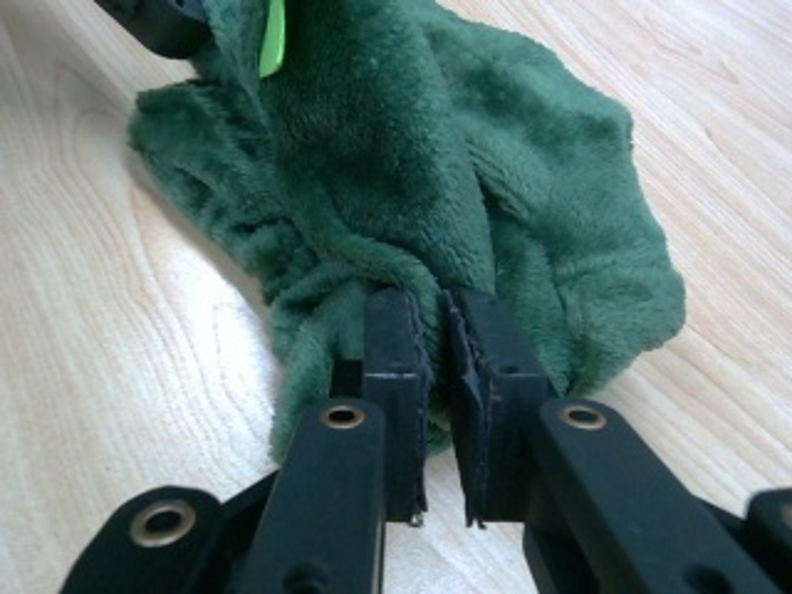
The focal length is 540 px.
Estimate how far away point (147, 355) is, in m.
0.151
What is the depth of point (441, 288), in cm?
9.9
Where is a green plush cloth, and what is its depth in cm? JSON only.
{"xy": [414, 167], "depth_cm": 10.0}
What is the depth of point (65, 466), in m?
0.132
